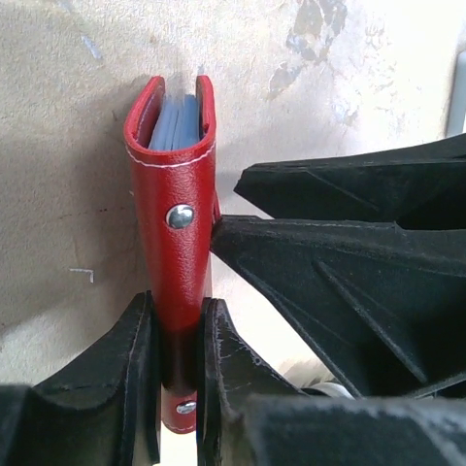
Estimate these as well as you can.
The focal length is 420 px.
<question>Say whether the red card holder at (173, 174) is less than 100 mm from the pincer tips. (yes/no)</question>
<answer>Yes.</answer>
